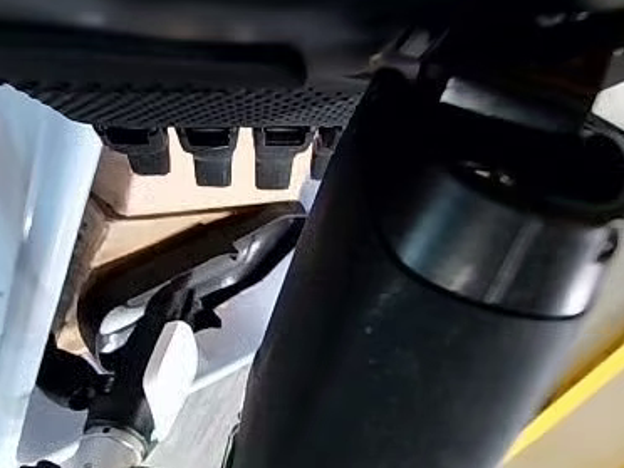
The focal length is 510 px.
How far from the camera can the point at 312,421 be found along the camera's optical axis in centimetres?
6.5

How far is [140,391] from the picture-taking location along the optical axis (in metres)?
0.375

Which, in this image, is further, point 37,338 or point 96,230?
point 96,230

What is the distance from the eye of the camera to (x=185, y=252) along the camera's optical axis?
1.477 feet

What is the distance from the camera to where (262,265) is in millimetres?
557

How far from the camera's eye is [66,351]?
1.421 ft

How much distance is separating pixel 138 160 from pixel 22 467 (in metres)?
0.326

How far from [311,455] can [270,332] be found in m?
0.017

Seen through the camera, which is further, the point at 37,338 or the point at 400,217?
the point at 37,338

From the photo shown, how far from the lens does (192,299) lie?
457 millimetres

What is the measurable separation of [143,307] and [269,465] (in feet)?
1.266

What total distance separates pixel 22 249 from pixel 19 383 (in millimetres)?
109

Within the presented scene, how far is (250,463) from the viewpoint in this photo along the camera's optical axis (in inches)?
2.90

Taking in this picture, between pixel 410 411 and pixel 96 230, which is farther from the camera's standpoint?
pixel 96 230

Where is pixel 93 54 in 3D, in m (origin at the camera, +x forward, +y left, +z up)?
(0.054, 0.024, 0.020)

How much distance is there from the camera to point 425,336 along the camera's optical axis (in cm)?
5.7

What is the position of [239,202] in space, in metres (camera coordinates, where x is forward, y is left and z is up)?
(0.464, 0.068, 0.030)

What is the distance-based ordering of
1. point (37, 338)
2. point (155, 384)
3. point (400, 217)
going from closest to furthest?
point (400, 217) < point (37, 338) < point (155, 384)

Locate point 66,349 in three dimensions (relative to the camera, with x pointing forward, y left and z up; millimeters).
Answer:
(443, 223, -105)

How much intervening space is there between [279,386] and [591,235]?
0.131ft

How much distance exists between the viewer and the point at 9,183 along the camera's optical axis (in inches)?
12.33

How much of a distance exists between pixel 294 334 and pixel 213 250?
40.2 cm

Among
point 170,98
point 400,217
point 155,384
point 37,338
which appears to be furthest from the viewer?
point 155,384
